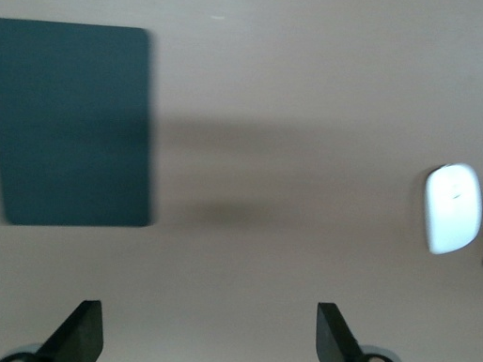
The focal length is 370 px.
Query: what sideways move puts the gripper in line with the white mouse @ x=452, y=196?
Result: 266 mm right
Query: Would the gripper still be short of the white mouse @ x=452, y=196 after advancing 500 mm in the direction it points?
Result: no
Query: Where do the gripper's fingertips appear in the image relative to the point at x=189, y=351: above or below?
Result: above
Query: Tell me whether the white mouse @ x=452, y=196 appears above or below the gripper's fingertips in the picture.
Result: above
